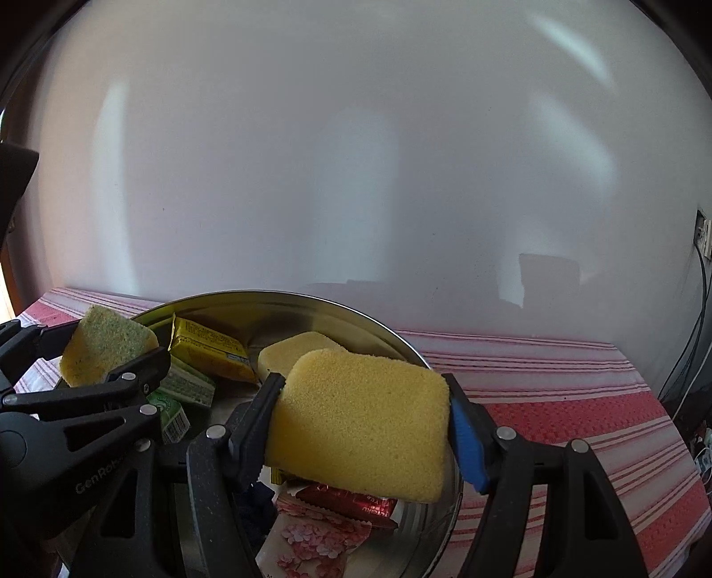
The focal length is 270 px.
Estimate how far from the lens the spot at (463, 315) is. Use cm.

32.6 cm

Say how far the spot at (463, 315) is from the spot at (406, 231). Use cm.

13.0 cm

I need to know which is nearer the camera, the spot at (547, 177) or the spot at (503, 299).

The spot at (547, 177)

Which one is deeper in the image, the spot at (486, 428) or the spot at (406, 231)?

The spot at (406, 231)

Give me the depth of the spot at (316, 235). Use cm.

29.7 cm

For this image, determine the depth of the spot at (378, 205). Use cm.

27.4 cm

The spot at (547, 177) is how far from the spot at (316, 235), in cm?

28.1 cm

